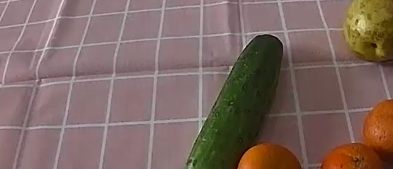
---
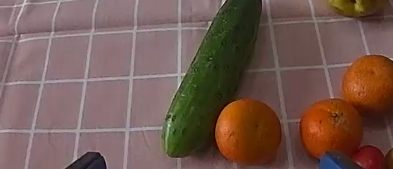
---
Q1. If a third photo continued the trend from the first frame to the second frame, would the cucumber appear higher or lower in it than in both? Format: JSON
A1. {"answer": "higher"}

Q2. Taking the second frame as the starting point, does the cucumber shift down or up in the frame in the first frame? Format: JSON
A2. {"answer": "down"}

